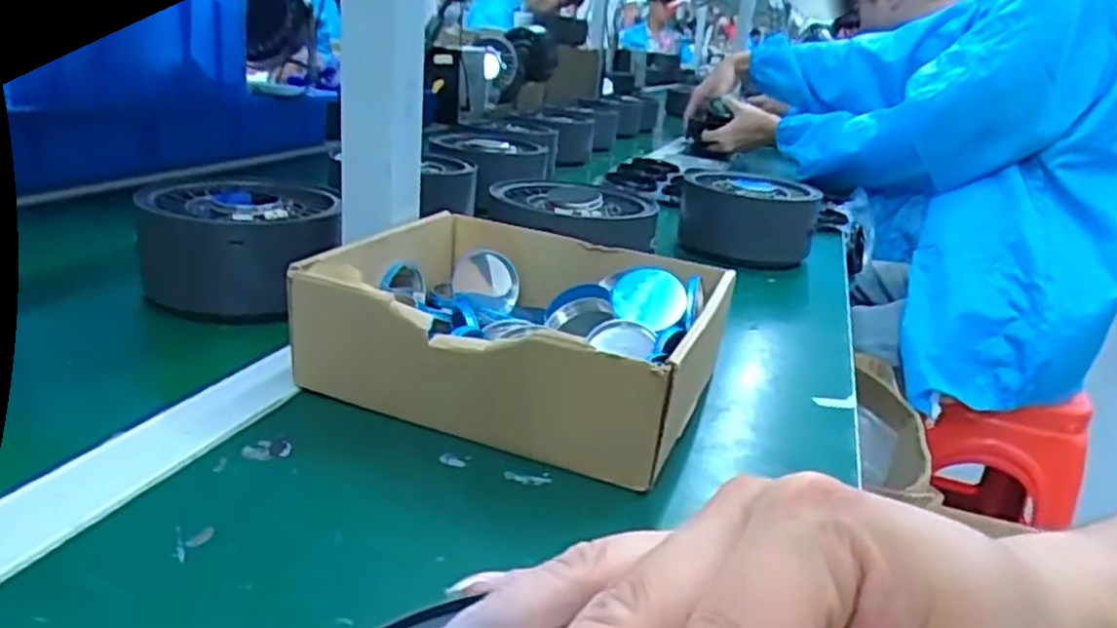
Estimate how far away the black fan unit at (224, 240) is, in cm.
53.3
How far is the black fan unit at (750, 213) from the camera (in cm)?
79.4
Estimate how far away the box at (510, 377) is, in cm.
44.8
